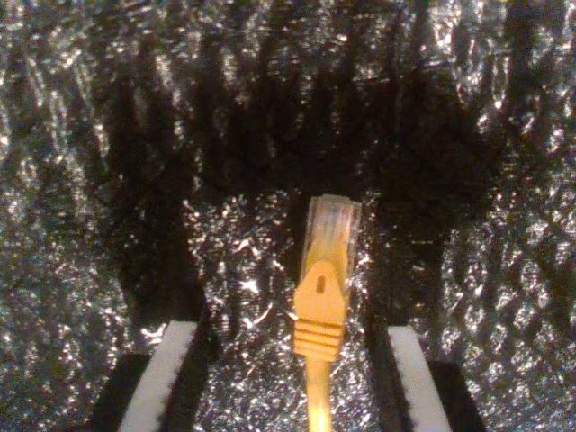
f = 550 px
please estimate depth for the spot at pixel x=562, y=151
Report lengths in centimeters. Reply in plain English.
The depth of the spot at pixel x=562, y=151 is 12.4 centimeters.

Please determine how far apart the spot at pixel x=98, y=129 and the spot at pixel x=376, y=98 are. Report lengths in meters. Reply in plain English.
Between the spot at pixel x=98, y=129 and the spot at pixel x=376, y=98, the distance is 0.059 meters.

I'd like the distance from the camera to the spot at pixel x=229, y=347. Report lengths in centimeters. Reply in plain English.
Measured from the camera, the spot at pixel x=229, y=347 is 14.2 centimeters away.

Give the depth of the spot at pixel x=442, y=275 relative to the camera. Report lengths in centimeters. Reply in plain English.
The camera is separated from the spot at pixel x=442, y=275 by 13.6 centimeters.

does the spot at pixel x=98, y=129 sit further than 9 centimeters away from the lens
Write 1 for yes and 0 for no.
1

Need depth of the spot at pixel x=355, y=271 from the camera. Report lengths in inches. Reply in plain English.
From where the picture was taken, the spot at pixel x=355, y=271 is about 5.3 inches away.

